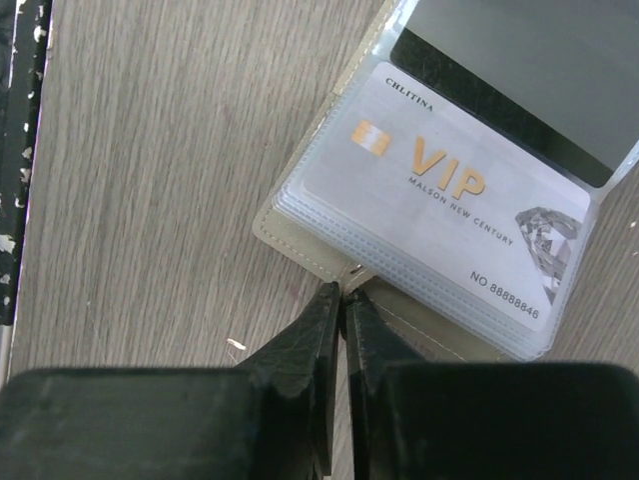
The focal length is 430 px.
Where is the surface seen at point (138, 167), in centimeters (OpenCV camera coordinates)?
(-6.9, -2.8, 17.1)

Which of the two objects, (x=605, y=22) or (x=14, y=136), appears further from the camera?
(x=14, y=136)

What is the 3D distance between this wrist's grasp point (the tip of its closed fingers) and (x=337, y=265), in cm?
1.7

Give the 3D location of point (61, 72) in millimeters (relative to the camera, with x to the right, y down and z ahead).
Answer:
(-94, -61, 165)

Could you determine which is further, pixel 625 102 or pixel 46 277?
pixel 46 277

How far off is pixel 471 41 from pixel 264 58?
7.1 centimetres

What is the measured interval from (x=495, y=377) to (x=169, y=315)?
0.173m

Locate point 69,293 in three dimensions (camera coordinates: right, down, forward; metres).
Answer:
(-0.105, 0.023, 0.189)

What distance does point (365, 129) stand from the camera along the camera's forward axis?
129 mm

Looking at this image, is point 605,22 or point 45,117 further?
point 45,117

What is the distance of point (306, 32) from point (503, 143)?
0.078 meters

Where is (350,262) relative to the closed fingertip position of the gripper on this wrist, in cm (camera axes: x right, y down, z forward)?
(0.3, -1.3, -1.5)

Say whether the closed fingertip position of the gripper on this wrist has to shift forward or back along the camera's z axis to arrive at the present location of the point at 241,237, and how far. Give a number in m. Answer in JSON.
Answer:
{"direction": "forward", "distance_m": 0.025}

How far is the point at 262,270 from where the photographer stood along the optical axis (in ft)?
0.579

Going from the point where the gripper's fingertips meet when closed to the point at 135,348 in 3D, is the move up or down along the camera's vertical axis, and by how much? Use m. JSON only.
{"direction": "down", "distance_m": 0.027}

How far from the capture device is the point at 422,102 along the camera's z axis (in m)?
0.133

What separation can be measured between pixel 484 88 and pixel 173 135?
112 mm

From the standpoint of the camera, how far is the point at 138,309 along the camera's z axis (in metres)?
0.188

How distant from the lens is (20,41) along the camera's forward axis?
164mm

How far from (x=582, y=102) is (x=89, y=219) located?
18.6cm

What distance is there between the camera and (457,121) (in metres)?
0.134

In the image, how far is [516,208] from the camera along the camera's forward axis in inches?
5.18

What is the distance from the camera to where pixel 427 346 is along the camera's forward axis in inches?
5.72

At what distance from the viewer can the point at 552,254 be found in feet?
0.430

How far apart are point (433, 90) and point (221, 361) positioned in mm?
138
